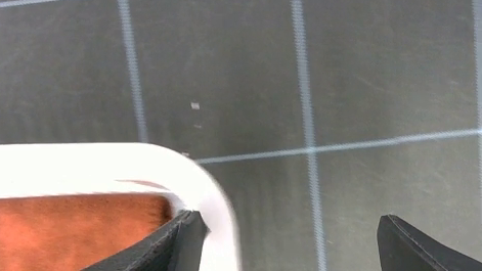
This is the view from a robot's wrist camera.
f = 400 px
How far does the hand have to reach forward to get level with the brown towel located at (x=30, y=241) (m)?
0.041 m
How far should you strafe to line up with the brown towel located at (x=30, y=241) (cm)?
left 15.6 cm
